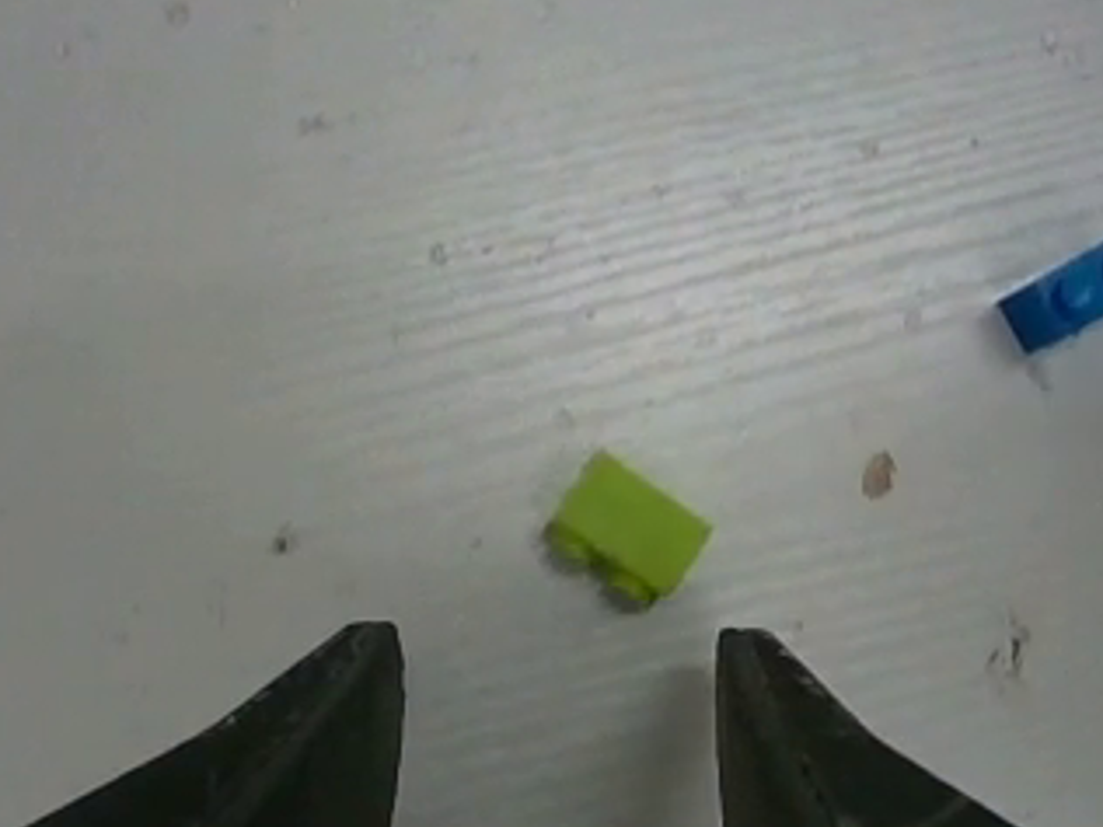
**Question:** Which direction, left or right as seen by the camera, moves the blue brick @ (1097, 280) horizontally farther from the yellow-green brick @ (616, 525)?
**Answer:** Right.

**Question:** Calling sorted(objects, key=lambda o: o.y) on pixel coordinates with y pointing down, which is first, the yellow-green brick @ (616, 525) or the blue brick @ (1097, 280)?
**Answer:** The blue brick.

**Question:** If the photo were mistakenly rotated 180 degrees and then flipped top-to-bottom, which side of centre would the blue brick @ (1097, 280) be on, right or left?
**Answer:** Left.

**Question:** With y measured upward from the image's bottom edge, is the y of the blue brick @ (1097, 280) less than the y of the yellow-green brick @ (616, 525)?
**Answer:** No.

